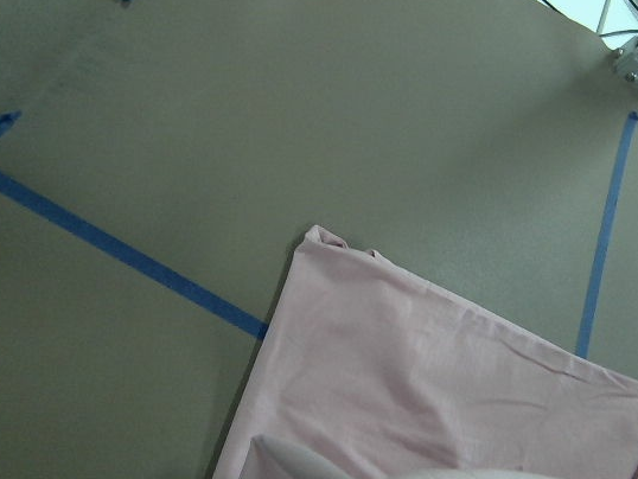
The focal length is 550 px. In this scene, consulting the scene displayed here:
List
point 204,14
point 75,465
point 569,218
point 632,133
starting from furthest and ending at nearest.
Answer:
point 632,133, point 569,218, point 204,14, point 75,465

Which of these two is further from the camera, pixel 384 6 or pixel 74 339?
pixel 384 6

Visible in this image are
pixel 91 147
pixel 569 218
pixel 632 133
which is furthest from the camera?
pixel 632 133

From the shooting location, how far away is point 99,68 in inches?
13.82

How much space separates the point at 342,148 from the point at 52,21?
20.4cm

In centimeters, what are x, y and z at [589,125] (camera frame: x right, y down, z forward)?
(23.6, -10.0, 47.7)

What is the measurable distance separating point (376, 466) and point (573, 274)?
21.3 cm

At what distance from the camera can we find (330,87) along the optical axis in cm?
40.4

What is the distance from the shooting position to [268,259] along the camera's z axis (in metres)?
0.341

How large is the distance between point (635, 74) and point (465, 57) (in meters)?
0.172

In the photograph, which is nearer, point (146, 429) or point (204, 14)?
point (146, 429)

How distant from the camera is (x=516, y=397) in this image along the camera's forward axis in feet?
1.188

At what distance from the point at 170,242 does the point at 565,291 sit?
284 mm

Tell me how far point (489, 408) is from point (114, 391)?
0.227m

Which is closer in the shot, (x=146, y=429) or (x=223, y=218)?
(x=146, y=429)

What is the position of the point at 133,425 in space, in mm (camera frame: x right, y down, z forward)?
(-96, 96, 287)

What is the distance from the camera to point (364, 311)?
1.142 feet

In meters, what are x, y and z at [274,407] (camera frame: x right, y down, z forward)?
(-0.025, 0.094, 0.310)

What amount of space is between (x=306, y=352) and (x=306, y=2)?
26.8cm

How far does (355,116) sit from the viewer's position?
0.401 meters

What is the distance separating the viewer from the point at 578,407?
0.375 metres

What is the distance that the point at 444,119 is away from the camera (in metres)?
0.427

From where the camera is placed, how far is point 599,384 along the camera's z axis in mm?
387
